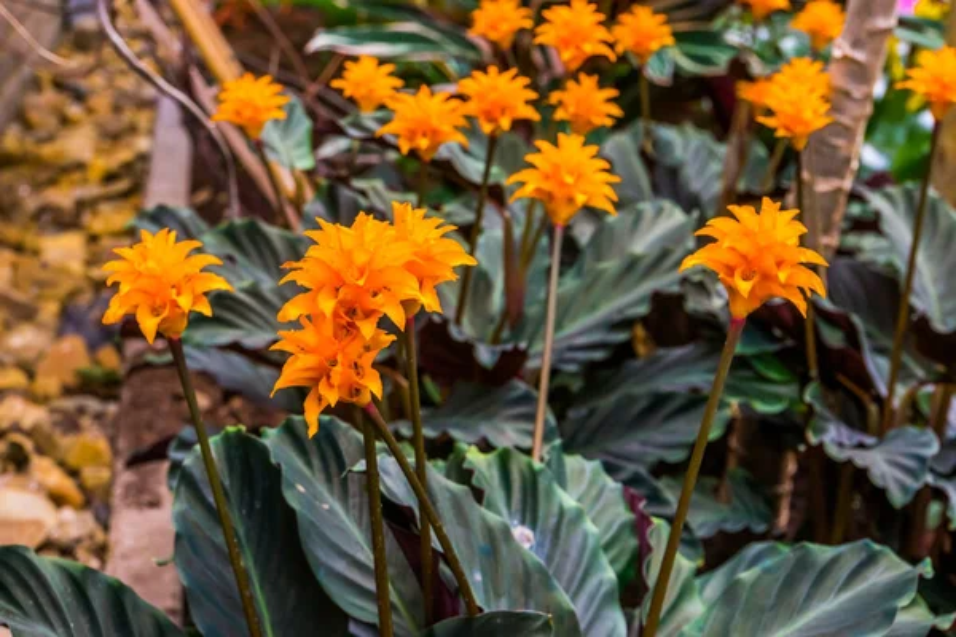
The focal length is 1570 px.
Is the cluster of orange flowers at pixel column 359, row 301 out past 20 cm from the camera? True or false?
true
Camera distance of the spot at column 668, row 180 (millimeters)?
Estimated at 1271 mm.
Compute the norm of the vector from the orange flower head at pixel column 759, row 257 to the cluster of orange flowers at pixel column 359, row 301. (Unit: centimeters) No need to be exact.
Roughly 17 cm in a straight line.
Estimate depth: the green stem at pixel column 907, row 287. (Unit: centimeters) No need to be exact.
Roughly 92 cm from the viewpoint.
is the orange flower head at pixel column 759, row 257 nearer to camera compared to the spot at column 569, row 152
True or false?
true
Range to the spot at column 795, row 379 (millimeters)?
Looks like 1023 mm.
